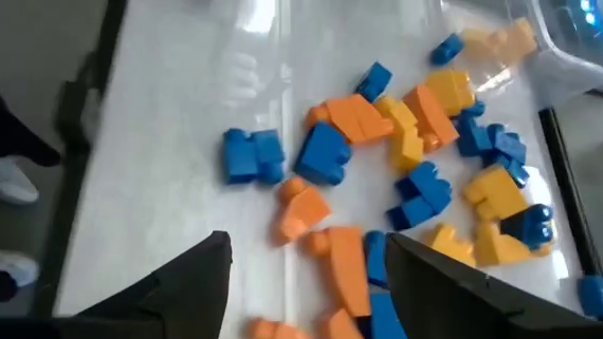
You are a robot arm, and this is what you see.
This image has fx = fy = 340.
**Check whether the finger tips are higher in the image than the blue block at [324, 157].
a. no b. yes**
a.

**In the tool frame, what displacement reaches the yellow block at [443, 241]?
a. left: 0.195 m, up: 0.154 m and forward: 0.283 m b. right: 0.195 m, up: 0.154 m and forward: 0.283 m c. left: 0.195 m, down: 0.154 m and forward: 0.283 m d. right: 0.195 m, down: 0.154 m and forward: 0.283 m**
d.

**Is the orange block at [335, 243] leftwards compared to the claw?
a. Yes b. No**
b.

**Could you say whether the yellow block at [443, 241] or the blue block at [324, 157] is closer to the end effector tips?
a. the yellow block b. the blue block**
b.

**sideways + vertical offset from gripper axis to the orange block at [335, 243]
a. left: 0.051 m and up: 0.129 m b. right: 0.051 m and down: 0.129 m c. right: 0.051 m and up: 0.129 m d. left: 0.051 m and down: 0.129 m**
b.

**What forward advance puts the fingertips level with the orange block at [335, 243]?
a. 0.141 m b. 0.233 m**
b.

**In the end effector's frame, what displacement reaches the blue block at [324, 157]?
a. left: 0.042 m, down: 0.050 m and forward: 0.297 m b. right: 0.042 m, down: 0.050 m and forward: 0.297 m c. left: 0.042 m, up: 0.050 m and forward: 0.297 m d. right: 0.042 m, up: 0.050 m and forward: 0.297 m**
b.

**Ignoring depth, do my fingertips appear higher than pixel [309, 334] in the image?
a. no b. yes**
b.

